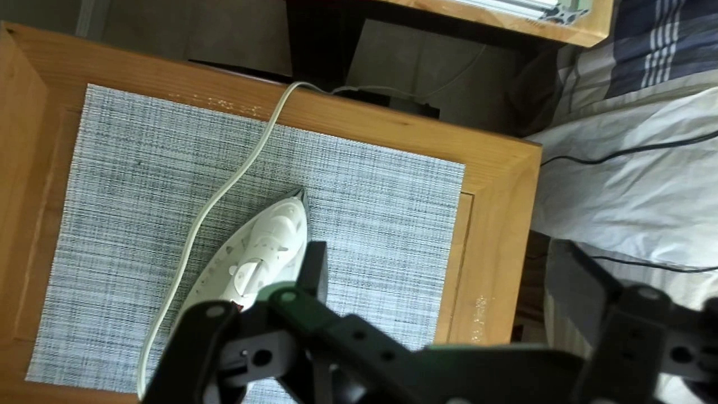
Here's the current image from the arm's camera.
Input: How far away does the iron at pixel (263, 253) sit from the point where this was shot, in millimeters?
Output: The camera is 386mm from the iron at pixel (263, 253).
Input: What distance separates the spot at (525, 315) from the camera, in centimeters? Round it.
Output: Depth: 92cm.
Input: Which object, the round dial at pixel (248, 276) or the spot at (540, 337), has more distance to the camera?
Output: the spot at (540, 337)
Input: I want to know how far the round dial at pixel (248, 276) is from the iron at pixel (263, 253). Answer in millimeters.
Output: ~29mm
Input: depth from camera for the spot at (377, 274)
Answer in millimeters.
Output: I'd say 507mm.
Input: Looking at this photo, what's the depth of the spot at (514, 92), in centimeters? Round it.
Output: Roughly 120cm.
